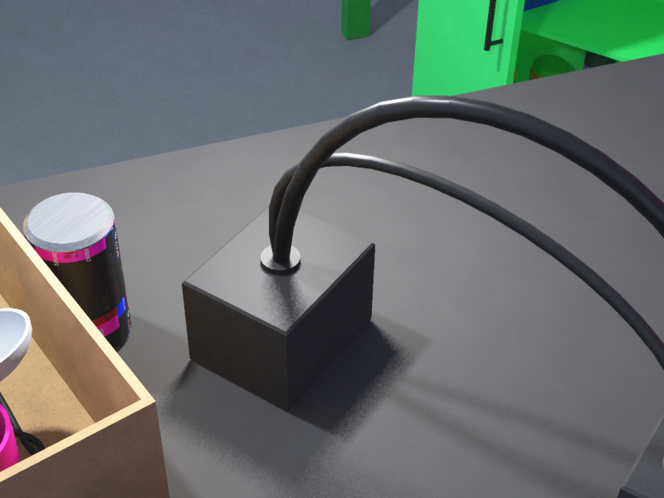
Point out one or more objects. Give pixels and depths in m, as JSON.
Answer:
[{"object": "can", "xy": [84, 257], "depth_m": 0.789}]

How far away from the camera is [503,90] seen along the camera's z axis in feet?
3.778

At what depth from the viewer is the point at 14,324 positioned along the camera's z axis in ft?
2.479

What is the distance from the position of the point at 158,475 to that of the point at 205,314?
137 millimetres

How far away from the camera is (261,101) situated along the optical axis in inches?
108.00

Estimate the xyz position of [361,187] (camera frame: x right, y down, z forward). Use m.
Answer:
(0.028, -0.058, 1.028)

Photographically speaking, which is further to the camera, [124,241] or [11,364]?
[124,241]

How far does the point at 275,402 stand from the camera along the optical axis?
2.710 ft

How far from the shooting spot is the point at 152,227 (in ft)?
3.216

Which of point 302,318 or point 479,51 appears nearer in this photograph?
point 302,318

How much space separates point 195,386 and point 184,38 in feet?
7.364

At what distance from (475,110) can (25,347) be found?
1.089 ft

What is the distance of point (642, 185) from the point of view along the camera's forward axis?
1.979 feet

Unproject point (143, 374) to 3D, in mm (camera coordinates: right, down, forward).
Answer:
(-147, 98, 851)

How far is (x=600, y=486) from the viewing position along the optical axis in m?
0.778

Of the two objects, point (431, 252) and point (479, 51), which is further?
point (479, 51)

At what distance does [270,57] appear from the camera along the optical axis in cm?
289.6

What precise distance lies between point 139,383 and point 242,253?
6.76 inches
